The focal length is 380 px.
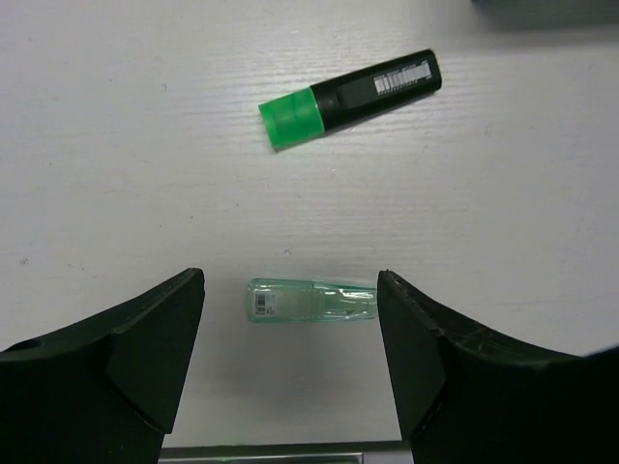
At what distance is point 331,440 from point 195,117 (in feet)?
0.747

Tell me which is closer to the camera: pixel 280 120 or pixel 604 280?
pixel 280 120

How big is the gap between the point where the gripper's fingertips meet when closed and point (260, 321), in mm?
93

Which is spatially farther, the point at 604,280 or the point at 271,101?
the point at 604,280

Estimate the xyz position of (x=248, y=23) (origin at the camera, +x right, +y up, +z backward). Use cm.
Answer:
(-3.2, 12.4, -22.1)

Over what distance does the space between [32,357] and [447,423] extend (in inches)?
3.07

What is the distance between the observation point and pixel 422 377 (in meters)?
0.093

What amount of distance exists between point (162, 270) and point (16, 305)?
0.101 metres

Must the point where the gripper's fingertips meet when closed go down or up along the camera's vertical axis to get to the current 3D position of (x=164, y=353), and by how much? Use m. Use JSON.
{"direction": "down", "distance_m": 0.017}

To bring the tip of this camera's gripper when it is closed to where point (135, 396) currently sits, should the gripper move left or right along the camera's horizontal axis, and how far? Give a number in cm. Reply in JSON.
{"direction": "left", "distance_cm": 3.5}

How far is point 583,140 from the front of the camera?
0.227 meters

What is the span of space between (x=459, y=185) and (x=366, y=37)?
4.11 inches

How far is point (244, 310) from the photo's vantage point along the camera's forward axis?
24.4cm

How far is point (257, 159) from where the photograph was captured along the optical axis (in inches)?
9.10

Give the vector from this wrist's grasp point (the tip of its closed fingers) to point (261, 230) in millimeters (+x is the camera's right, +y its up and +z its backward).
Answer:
(-20, 20, -87)

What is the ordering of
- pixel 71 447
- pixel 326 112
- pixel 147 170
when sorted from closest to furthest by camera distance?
pixel 71 447, pixel 326 112, pixel 147 170

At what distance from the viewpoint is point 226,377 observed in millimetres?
250

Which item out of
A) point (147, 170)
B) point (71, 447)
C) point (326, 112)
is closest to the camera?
point (71, 447)

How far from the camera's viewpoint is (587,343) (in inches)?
9.59

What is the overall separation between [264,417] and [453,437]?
8.04 inches

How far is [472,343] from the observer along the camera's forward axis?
0.077m

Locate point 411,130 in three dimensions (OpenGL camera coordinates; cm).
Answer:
(6.6, 6.3, -22.7)

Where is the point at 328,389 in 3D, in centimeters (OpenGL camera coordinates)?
(1.7, -10.1, -25.0)

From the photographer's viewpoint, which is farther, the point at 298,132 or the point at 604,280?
the point at 604,280

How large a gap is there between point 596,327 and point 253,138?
249mm

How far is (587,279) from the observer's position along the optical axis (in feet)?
0.781

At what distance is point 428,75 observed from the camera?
213mm
